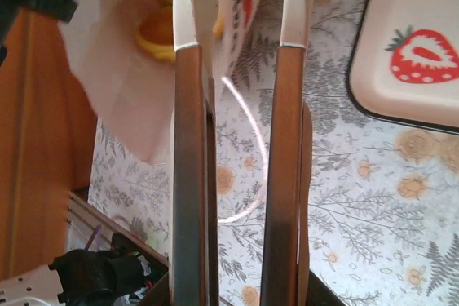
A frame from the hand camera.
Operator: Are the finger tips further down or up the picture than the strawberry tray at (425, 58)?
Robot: In the picture, the finger tips appear further down.
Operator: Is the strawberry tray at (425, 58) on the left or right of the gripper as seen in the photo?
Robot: From what I can see, right.
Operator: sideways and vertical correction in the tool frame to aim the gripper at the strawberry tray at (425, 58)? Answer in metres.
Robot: The gripper should go 0.167 metres right and 0.039 metres up.
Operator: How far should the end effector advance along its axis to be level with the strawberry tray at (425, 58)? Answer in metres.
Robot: The strawberry tray at (425, 58) is 0.221 metres ahead.
